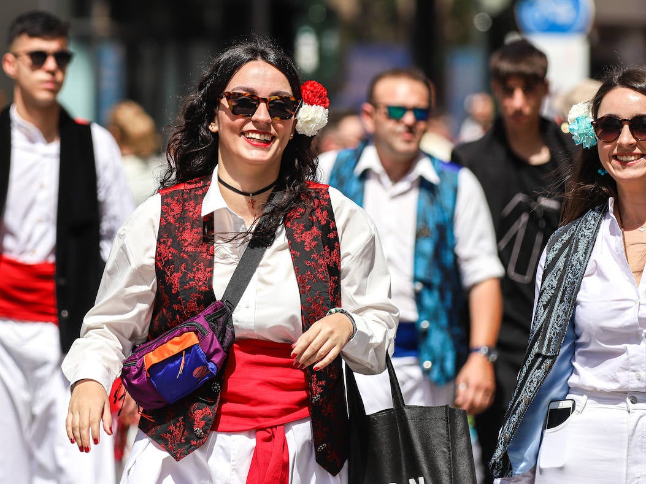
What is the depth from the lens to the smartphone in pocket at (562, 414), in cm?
840.6
